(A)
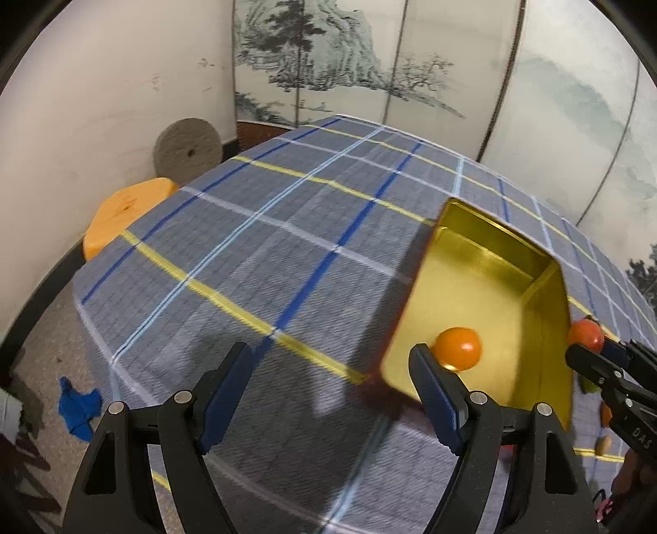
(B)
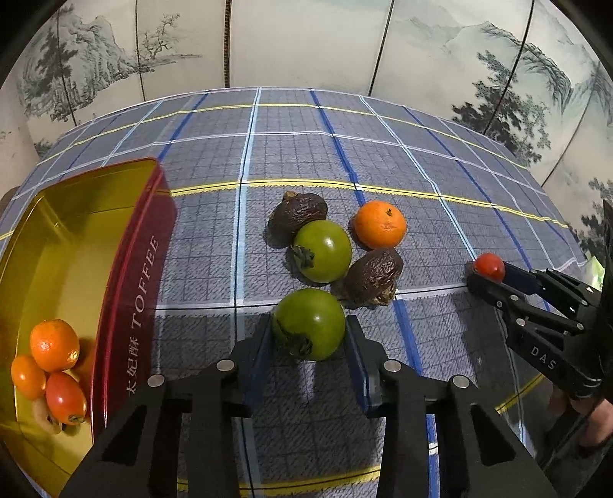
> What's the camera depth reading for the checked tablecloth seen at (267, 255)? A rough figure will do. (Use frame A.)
0.24 metres.
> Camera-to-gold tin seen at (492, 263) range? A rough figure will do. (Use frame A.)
0.27 metres.
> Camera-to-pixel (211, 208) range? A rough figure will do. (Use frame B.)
0.18 metres.
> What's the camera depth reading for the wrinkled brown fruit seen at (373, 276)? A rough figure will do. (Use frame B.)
0.12 metres.
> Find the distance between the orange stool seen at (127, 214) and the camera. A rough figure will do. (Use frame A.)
0.50 metres.
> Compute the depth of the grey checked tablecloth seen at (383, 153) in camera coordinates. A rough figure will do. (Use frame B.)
0.26 metres.
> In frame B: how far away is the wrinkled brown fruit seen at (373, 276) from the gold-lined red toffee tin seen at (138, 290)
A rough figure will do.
0.13 metres.
